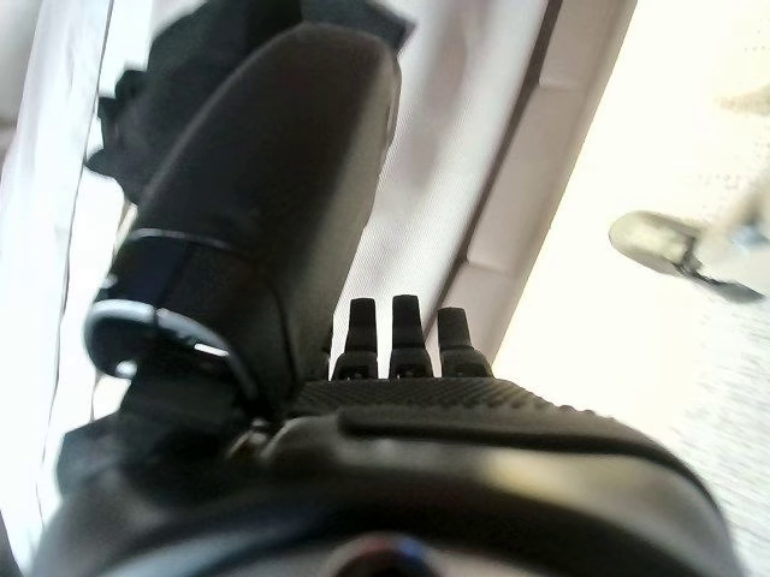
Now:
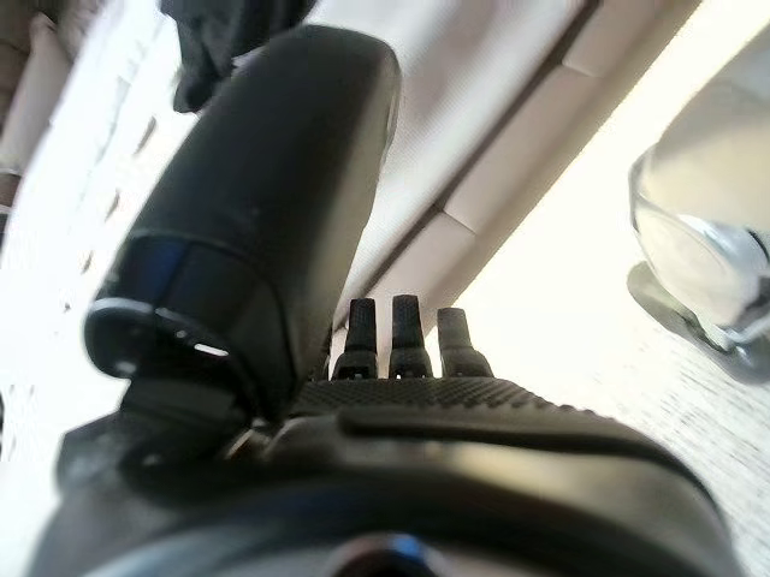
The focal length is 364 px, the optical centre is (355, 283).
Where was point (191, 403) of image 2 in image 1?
on the gripper
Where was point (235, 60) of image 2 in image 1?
hidden
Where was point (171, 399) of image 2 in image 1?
on the gripper
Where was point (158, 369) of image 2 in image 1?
on the gripper
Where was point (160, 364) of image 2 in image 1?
on the gripper
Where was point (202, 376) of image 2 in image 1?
on the gripper
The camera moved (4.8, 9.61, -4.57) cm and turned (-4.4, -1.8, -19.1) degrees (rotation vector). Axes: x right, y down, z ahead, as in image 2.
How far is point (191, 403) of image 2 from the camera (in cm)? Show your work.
In image 1: it moves with the camera, so can't triangulate
Depth ≈ 5.3 cm
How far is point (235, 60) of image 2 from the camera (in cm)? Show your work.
In image 1: hidden, so can't triangulate
Depth ≈ 44.7 cm
